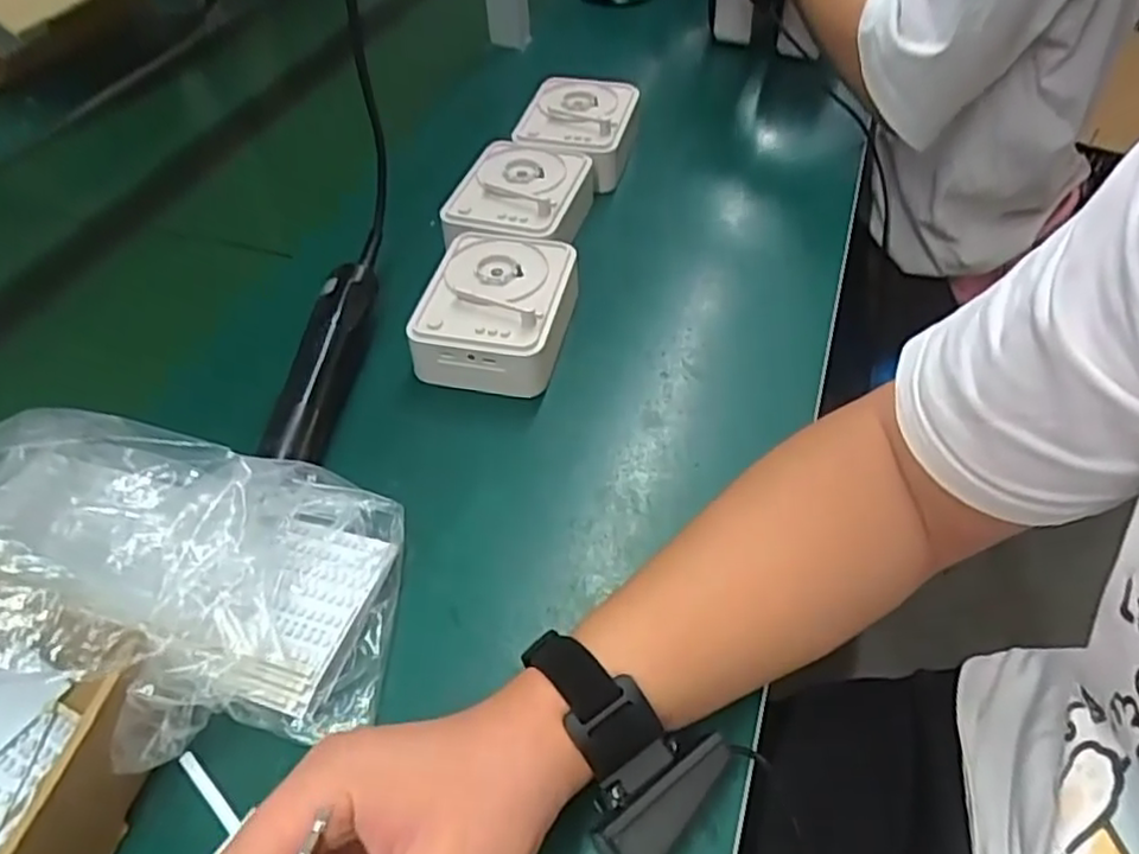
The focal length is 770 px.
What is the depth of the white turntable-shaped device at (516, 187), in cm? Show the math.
Edges: (444, 203), (592, 202)
Physical span ≈ 12.5 cm
Span in the image = √((592 - 444)² + (203 - 202)²) = 148 px
Depth = focal length · physical span / span in the image = 770 · 12.5 / 148 = 65.0 cm
